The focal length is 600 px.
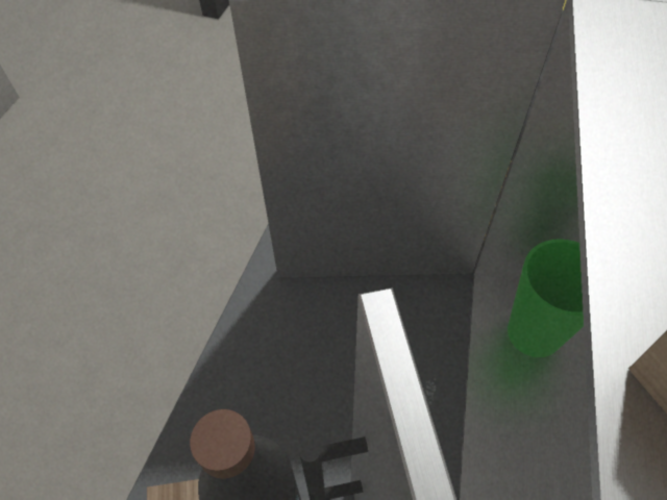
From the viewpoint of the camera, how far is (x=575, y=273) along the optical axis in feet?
1.711

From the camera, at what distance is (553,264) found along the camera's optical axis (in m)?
0.524

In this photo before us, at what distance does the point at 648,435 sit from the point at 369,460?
149mm

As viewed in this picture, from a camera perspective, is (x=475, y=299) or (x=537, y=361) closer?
(x=537, y=361)

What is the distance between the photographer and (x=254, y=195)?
1.599 m

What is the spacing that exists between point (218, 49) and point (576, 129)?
1.816 m

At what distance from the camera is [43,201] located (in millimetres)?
1598

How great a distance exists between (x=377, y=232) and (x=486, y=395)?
175mm

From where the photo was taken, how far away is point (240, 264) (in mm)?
1478

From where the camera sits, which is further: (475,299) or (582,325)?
(475,299)

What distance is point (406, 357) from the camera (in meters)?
0.224

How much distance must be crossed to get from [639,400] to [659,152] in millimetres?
126

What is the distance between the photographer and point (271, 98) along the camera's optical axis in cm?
41.5

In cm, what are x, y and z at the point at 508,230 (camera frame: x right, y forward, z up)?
(15.7, 53.9, 1.7)

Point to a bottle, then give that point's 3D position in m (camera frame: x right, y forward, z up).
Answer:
(240,461), at (-0.046, 0.292, -0.104)

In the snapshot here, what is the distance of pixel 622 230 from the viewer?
0.255 meters

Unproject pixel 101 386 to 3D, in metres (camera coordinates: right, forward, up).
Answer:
(-0.508, 1.306, -0.300)

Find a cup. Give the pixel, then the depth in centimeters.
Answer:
(556,286), 54.6 centimeters

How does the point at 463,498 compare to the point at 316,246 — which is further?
the point at 316,246
